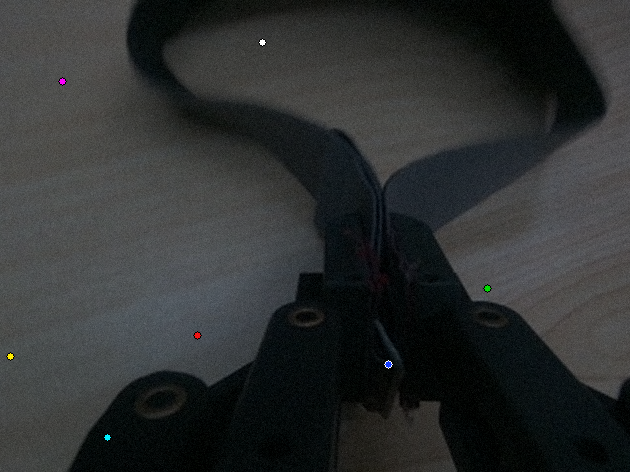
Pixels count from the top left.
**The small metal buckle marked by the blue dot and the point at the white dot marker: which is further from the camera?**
point at the white dot marker

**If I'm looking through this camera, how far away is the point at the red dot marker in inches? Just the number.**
4.5

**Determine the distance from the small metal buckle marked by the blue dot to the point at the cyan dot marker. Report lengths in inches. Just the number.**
1.8

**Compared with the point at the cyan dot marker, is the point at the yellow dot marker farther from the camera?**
Yes

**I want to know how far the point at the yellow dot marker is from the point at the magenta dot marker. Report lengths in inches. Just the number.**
4.3

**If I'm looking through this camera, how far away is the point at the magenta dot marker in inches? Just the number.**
6.6

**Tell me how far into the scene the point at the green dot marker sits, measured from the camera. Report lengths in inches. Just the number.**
4.7

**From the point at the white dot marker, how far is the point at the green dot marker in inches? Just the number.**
5.3

